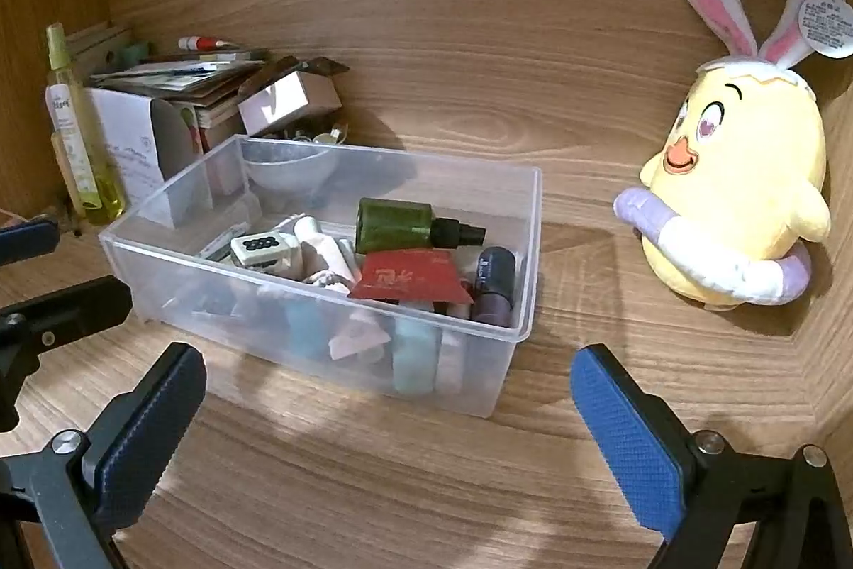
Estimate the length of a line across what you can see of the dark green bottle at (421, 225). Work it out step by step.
True span ~ 8.4 cm
Edges: (356, 225), (471, 225)
Apparent span = 471 - 356 = 115 px
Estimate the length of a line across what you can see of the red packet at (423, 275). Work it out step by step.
True span ~ 5.7 cm
Edges: (361, 272), (460, 277)
Apparent span = sqrt((460 - 361)**2 + (277 - 272)**2) = 99 px
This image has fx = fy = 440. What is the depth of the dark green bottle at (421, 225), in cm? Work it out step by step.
Distance from the camera = focal length * true span / apparent span = 440 * 8.4 / 115 = 32.1 cm
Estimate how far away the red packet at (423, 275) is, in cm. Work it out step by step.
Distance from the camera = focal length * true span / apparent span = 440 * 5.7 / 99 = 25.3 cm
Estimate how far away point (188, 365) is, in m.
0.098
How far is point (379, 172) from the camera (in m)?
0.332
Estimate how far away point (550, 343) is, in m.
0.255
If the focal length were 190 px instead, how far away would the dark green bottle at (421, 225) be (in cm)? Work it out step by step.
Distance from the camera = focal length * true span / apparent span = 190 * 8.4 / 115 = 13.9 cm
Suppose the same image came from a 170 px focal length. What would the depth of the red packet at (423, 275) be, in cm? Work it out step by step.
Distance from the camera = focal length * true span / apparent span = 170 * 5.7 / 99 = 9.8 cm
